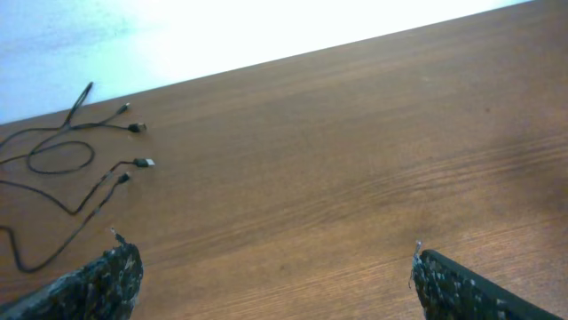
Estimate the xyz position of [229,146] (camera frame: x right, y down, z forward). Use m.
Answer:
(-0.086, -0.022, 0.448)

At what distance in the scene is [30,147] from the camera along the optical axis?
523mm

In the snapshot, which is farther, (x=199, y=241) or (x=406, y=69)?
(x=406, y=69)

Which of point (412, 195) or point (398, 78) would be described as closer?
point (412, 195)

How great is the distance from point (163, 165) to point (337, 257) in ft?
0.953

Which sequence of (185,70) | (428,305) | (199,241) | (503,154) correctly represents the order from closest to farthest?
1. (428,305)
2. (199,241)
3. (503,154)
4. (185,70)

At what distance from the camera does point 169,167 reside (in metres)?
0.434

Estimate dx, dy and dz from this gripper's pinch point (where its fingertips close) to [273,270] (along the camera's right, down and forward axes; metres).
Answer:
(-0.010, 0.082, 0.206)

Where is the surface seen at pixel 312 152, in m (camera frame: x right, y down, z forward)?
(0.040, -0.011, 0.414)

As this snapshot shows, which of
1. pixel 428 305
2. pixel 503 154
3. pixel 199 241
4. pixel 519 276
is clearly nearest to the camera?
pixel 428 305

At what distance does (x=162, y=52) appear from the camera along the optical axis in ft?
1.863

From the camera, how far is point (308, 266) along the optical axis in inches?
11.81

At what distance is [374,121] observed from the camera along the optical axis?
0.443 meters

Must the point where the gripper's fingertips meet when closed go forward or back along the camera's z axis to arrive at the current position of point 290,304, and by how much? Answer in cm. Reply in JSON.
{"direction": "forward", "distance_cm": 18.1}

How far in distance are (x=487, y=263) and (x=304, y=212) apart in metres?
0.190

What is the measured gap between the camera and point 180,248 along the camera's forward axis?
33.4cm

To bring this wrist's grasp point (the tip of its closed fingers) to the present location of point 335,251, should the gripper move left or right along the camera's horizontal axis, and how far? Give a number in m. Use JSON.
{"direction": "right", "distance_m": 0.055}

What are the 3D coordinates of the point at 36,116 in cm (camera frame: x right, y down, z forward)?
(-51.8, -9.1, 59.5)

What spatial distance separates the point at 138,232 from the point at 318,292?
0.232 meters

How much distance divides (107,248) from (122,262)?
0.321 metres

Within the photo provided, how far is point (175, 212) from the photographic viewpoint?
0.371m

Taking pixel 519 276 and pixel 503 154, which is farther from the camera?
pixel 503 154

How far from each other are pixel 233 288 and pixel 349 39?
560 mm

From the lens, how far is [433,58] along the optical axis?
0.547 meters

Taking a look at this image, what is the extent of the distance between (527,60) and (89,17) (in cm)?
77.7

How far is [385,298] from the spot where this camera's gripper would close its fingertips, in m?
0.220

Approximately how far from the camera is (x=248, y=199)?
1.218 feet
